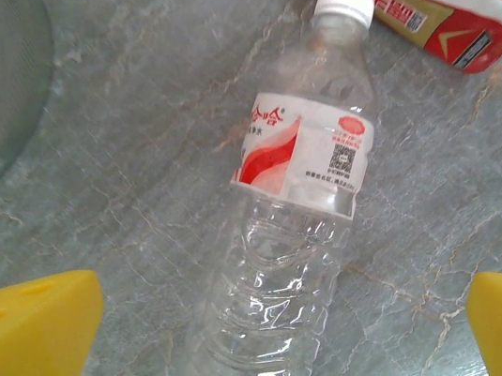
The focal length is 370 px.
Prompt: which one's closer to the fingertips, the QR-coded bottle seen at (261, 312) or the grey bag-lined round bin seen at (17, 34)?
Response: The QR-coded bottle.

Prompt: Getting the red-white label seen at (305, 148) to the grey bag-lined round bin seen at (17, 34) means moving it which way on screen, right or left?
Response: Left.

Prompt: Image-space vertical direction needed to move the grey bag-lined round bin seen at (17, 34) onto the red-white label seen at (305, 148): up or down?
Response: Down.

